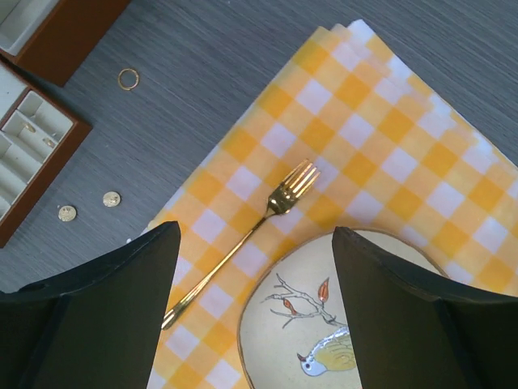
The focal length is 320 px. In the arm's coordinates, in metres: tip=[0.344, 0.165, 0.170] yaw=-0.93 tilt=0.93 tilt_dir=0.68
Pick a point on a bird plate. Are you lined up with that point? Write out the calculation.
Bird plate: pixel (294, 338)
Spot straight below the gripper: (264, 221)
Offset right in the image ≈ 0.028 m
Offset up in the image ≈ -0.106 m
Image right, in the arm's axes = (cos(yaw), sin(yaw)) = (cos(-0.93), sin(-0.93)) = (0.598, -0.802)
Image up, in the arm's axes = (-sin(yaw), cos(yaw)) = (0.802, 0.598)
Move = offset right * image right + offset up * image up = 0.028 * (0.598, -0.802) + (-0.106) * (0.802, 0.598) = (-0.068, -0.086) m
Target = tip + move = (0.344, 0.165) + (-0.068, -0.086) = (0.276, 0.079) m
Distance to move = sqrt((-0.068)^2 + (-0.086)^2) = 0.110 m
Lined up (within 0.02 m)? 0.110 >= 0.02, so no
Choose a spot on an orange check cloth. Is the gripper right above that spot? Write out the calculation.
Orange check cloth: pixel (409, 172)
Spot straight below the gripper: (264, 221)
Offset right in the image ≈ 0.133 m
Offset up in the image ≈ 0.047 m
Image right, in the arm's axes = (cos(yaw), sin(yaw)) = (cos(-0.93), sin(-0.93)) = (0.598, -0.802)
Image up, in the arm's axes = (-sin(yaw), cos(yaw)) = (0.802, 0.598)
Move = offset right * image right + offset up * image up = 0.133 * (0.598, -0.802) + 0.047 * (0.802, 0.598) = (0.117, -0.079) m
Target = tip + move = (0.344, 0.165) + (0.117, -0.079) = (0.461, 0.086) m
Distance to move = sqrt(0.117^2 + (-0.079)^2) = 0.141 m
Lined up (within 0.02 m)? 0.141 >= 0.02, so no
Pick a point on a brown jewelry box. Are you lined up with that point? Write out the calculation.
Brown jewelry box: pixel (47, 36)
Spot straight below the gripper: (264, 221)
Offset right in the image ≈ -0.183 m
Offset up in the image ≈ 0.156 m
Image right, in the arm's axes = (cos(yaw), sin(yaw)) = (cos(-0.93), sin(-0.93)) = (0.598, -0.802)
Image up, in the arm's axes = (-sin(yaw), cos(yaw)) = (0.802, 0.598)
Move = offset right * image right + offset up * image up = -0.183 * (0.598, -0.802) + 0.156 * (0.802, 0.598) = (0.016, 0.240) m
Target = tip + move = (0.344, 0.165) + (0.016, 0.240) = (0.360, 0.405) m
Distance to move = sqrt(0.016^2 + 0.240^2) = 0.241 m
Lined up (within 0.02 m)? 0.241 >= 0.02, so no
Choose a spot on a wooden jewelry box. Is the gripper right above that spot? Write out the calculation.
Wooden jewelry box: pixel (42, 134)
Spot straight below the gripper: (264, 221)
Offset right in the image ≈ -0.215 m
Offset up in the image ≈ 0.082 m
Image right, in the arm's axes = (cos(yaw), sin(yaw)) = (cos(-0.93), sin(-0.93)) = (0.598, -0.802)
Image up, in the arm's axes = (-sin(yaw), cos(yaw)) = (0.802, 0.598)
Move = offset right * image right + offset up * image up = -0.215 * (0.598, -0.802) + 0.082 * (0.802, 0.598) = (-0.063, 0.221) m
Target = tip + move = (0.344, 0.165) + (-0.063, 0.221) = (0.281, 0.386) m
Distance to move = sqrt((-0.063)^2 + 0.221^2) = 0.230 m
Lined up (within 0.02 m)? 0.230 >= 0.02, so no
